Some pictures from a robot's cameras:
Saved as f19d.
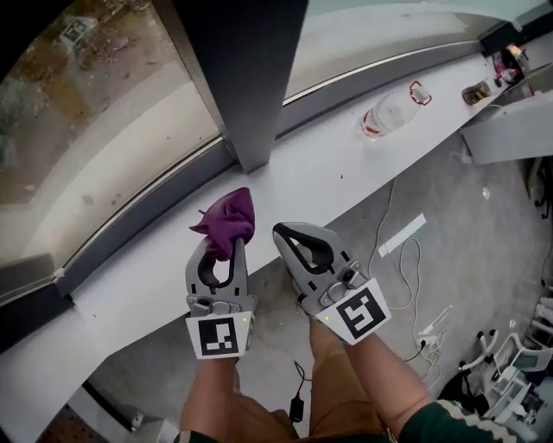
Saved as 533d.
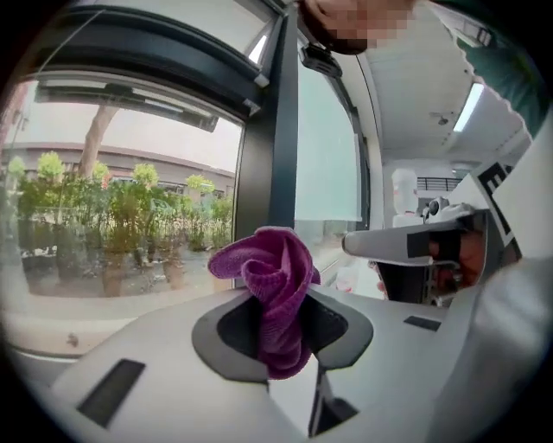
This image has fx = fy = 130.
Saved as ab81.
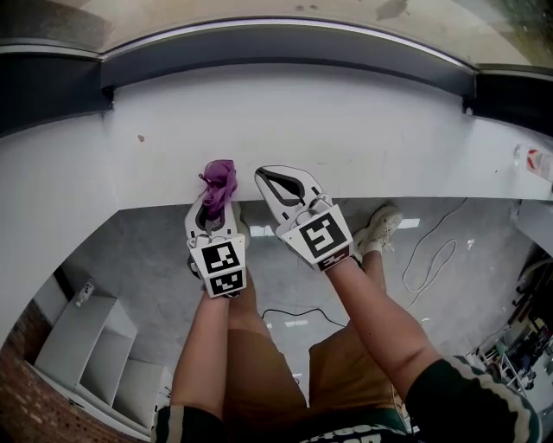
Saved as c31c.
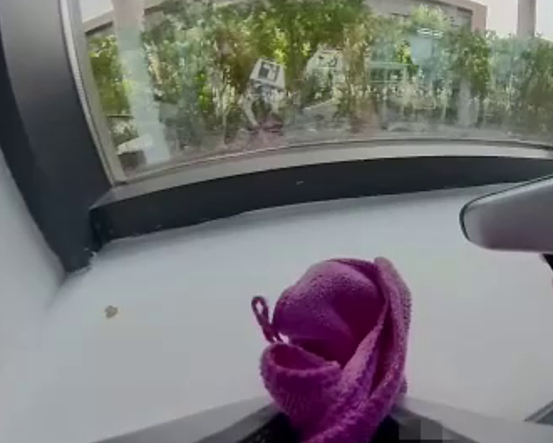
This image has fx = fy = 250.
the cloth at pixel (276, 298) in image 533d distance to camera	0.08m
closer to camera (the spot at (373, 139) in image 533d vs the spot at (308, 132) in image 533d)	The spot at (308, 132) in image 533d
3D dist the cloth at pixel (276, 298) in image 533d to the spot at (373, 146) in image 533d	3.22m
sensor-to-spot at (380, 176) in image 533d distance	2.06m
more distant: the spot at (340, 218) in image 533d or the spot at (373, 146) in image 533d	The spot at (373, 146) in image 533d
